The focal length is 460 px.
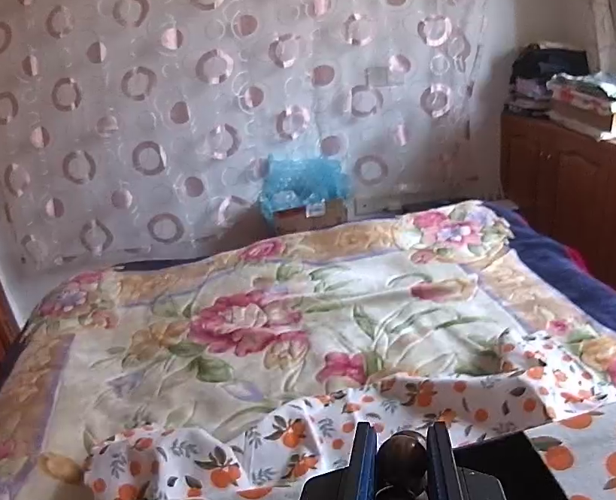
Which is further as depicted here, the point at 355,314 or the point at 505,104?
the point at 505,104

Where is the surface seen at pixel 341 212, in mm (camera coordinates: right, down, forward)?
(132, -154, 1891)

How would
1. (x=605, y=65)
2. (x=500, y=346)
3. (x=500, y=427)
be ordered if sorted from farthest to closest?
(x=605, y=65) > (x=500, y=346) > (x=500, y=427)

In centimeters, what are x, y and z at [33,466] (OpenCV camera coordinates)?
(-48.4, 32.8, 61.8)

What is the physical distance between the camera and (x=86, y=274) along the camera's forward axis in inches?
51.75

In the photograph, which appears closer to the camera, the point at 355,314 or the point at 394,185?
the point at 355,314

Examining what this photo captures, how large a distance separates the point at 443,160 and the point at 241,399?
1.636m

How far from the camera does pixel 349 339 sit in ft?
3.005

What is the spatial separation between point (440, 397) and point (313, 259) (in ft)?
2.203

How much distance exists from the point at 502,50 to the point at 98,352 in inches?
80.39

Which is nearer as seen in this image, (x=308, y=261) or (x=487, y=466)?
(x=487, y=466)

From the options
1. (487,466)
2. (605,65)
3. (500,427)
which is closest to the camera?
(487,466)

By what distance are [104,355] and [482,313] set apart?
0.859 metres

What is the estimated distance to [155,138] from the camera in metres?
1.859

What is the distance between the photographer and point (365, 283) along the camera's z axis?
112.7 centimetres

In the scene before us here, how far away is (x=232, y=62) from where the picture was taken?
5.939 ft

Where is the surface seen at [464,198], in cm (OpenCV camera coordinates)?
(74.9, -26.6, 215.8)

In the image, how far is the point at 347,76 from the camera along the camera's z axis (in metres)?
1.916

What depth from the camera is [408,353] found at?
841 millimetres

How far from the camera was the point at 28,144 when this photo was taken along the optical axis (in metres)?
1.740

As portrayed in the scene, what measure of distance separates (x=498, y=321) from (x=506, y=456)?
2.393 feet

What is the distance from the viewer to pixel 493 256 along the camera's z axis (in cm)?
117.1

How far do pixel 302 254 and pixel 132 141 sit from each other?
3.409 ft
